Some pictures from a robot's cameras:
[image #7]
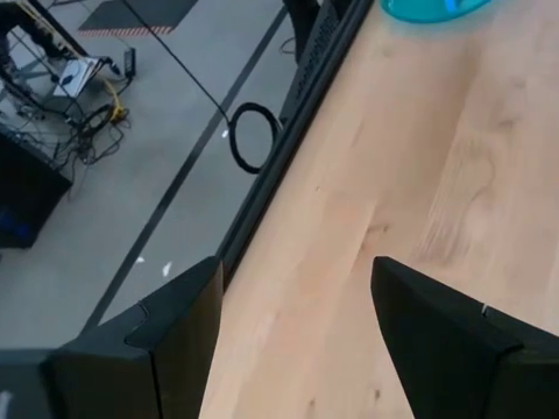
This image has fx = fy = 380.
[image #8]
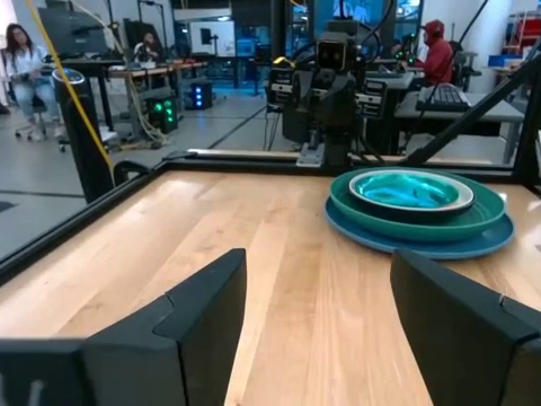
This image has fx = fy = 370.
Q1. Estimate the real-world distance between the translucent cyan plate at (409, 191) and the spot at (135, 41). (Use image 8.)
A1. 506.6cm.

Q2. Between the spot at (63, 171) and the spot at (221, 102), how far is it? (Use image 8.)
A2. 336.6cm.

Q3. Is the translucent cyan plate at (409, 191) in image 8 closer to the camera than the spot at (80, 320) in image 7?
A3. Yep.

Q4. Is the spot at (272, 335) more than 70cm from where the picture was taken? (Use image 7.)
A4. Nope.

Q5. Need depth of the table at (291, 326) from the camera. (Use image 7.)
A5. 33.5cm.

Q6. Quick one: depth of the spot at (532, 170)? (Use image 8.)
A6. 66.8cm.

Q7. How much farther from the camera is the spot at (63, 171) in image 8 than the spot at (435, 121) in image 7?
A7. 325.8cm.

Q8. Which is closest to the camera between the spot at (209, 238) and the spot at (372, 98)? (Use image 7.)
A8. The spot at (372, 98).

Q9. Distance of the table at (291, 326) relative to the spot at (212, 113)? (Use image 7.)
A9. 185.1cm.

